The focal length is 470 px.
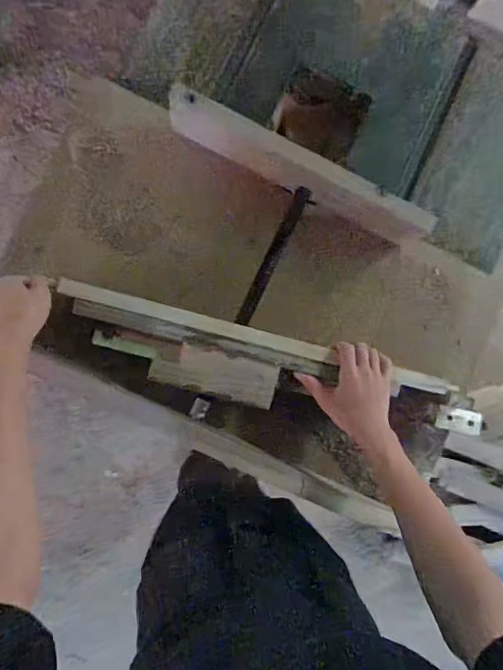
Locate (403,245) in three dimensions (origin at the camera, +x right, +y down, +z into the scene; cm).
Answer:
(25.5, -15.0, 78.2)

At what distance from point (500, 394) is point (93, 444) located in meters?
1.410

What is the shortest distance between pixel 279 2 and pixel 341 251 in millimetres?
451

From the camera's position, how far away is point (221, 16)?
80.5 cm

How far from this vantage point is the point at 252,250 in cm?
76.6

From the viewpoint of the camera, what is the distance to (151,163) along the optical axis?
0.749 m

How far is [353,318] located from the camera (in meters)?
0.816

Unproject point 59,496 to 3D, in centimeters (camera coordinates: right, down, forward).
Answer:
(-59.9, 50.3, 145.5)

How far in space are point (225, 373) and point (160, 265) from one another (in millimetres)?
220

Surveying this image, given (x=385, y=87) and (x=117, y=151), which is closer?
(x=117, y=151)

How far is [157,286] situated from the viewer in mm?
771

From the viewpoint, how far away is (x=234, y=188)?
75.1 cm

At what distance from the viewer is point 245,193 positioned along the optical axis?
0.751 metres

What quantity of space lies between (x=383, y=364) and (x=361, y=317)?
138mm

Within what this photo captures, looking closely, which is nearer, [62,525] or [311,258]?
[311,258]

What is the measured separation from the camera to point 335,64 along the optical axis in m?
0.830

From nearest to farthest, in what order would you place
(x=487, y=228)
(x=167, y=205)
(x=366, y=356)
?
(x=366, y=356) → (x=167, y=205) → (x=487, y=228)

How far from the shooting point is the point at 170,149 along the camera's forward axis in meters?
0.749

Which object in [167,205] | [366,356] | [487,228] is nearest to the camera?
[366,356]

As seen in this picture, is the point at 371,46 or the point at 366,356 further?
the point at 371,46

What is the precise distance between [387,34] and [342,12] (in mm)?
88

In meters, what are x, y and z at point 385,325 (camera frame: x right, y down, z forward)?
(0.234, -0.016, 0.813)

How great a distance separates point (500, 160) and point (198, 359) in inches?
28.87
